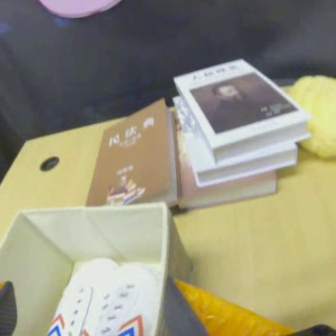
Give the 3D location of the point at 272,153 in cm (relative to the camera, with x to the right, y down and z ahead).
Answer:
(16.3, -2.5, 43.7)

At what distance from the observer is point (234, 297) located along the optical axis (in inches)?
13.92

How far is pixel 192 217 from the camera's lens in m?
0.478

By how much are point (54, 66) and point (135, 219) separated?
0.758 meters

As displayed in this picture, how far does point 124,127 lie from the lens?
2.165 feet

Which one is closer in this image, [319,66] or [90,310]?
[90,310]

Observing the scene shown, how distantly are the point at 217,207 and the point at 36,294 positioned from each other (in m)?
0.315

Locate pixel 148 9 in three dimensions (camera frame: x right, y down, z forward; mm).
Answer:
(-23, -492, 696)

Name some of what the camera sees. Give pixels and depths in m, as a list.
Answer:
- brown book (136,157): 0.535 m
- open storage box (49,250): 0.373 m
- yellow fluffy ball (332,117): 0.436 m

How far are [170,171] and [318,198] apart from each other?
0.828 ft

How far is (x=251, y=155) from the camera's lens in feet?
1.443

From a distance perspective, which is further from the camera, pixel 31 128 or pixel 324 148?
pixel 31 128

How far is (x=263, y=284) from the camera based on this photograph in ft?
1.168

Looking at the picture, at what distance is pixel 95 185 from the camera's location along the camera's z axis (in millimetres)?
546

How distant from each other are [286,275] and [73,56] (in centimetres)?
84.7

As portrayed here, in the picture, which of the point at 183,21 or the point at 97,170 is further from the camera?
the point at 183,21

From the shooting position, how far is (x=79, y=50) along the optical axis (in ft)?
2.626

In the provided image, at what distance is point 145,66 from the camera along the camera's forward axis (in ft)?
2.726
